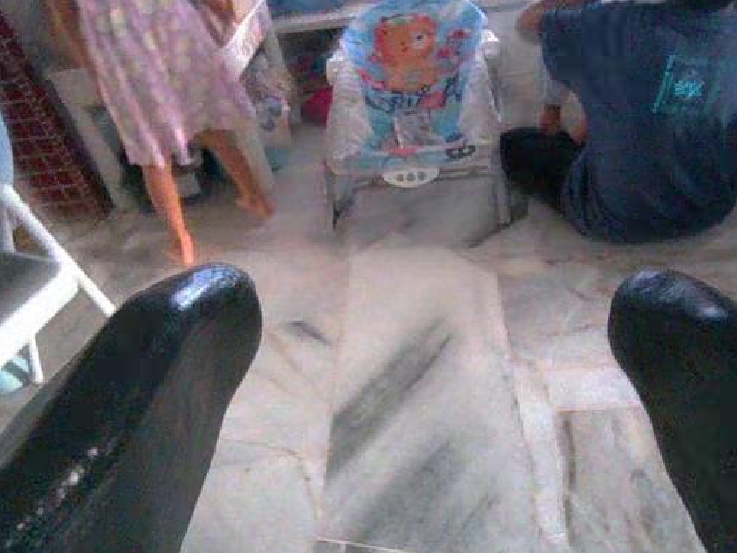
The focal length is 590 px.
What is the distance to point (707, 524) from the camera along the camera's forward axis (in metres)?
0.077

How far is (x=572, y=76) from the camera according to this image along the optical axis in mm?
1043

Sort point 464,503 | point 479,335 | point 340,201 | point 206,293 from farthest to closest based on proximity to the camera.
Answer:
point 340,201
point 479,335
point 464,503
point 206,293

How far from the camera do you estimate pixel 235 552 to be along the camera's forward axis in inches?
34.27

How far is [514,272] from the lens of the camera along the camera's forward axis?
3.904 ft

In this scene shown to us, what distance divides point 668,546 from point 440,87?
107.8 centimetres

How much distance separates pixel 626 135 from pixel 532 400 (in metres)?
0.498

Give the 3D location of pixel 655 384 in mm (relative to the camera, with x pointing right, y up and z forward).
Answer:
(44, -17, 89)

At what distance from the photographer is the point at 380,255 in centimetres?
129.9

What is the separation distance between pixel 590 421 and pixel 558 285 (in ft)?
1.012

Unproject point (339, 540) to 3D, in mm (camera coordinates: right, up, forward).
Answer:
(-41, -382, 855)

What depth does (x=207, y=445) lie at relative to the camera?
8.9 centimetres

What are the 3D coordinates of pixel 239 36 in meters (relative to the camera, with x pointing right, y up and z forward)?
(-0.315, 0.587, 1.443)

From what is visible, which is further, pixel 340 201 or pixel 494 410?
pixel 340 201

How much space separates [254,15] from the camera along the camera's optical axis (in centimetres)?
157.0

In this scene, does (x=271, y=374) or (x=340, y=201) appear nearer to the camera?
(x=271, y=374)

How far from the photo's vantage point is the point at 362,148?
127.9 cm

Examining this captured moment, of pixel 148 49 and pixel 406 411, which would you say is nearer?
pixel 406 411

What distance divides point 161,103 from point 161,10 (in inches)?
7.23

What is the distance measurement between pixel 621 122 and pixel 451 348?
19.93 inches

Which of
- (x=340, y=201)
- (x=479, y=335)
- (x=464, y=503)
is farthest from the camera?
(x=340, y=201)

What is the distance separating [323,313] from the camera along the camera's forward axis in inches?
47.17
